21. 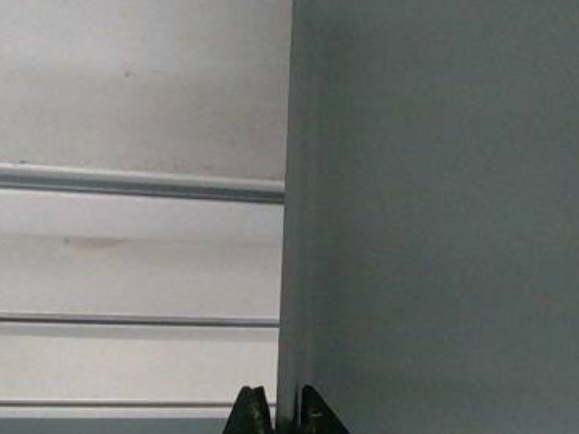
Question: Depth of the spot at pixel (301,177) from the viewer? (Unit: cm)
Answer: 11.4 centimetres

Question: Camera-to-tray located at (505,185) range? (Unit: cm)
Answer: 12.7 centimetres

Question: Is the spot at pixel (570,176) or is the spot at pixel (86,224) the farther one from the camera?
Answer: The spot at pixel (86,224)

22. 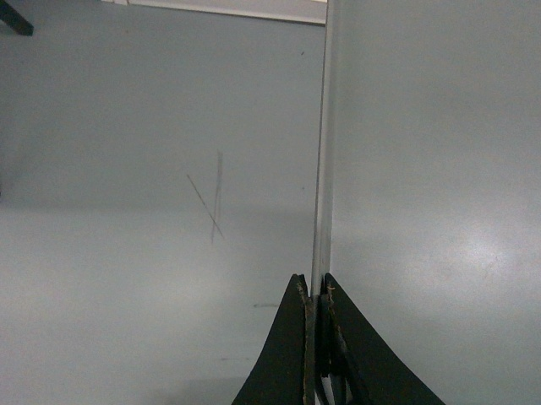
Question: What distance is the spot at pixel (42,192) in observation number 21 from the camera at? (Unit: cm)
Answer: 25.0 centimetres

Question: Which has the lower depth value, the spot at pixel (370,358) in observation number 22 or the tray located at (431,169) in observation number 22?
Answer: The spot at pixel (370,358) in observation number 22

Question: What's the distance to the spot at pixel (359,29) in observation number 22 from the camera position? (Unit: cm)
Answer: 13.3 centimetres

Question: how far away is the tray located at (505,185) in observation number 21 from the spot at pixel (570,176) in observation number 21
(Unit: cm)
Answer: 1.4 centimetres

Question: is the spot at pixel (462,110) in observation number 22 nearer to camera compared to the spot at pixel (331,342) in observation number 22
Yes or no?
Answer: No

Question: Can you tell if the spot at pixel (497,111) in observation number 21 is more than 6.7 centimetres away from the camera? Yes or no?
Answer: Yes

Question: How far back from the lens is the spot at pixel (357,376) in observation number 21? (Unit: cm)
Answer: 10.6 centimetres

